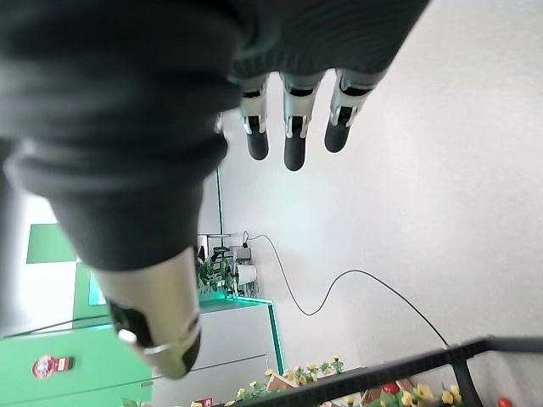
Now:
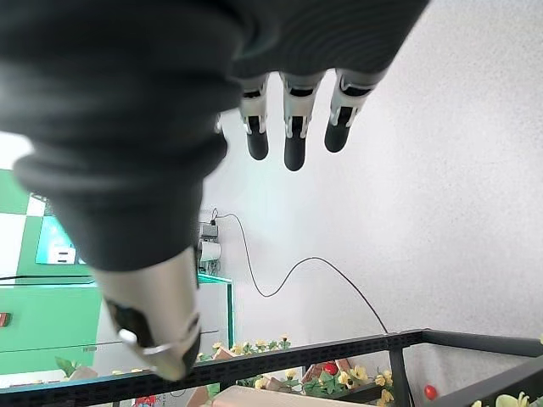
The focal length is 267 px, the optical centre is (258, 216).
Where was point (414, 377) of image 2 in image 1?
[485, 391]
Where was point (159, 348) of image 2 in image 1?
on the gripper
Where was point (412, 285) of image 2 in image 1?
[465, 289]
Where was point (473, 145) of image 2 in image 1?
[502, 136]
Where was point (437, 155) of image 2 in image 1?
[465, 151]
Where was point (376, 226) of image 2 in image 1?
[413, 231]
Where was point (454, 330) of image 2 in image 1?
[519, 333]
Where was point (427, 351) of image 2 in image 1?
[494, 360]
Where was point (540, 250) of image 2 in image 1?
out of view
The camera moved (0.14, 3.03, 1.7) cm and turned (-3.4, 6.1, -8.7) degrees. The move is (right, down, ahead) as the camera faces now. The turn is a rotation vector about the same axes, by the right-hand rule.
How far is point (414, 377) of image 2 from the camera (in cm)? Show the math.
In image 1: (485, 391)
Lens distortion: small
With the camera's turn undone = (485, 391) rotated by (3.4, -6.1, 8.7) degrees = (409, 384)
Parallax in y = 384 - 377 = 7 px, too small to triangulate
Depth ≈ 73.2 cm
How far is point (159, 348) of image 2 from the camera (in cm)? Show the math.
In image 1: it moves with the camera, so can't triangulate
Depth ≈ 7.5 cm
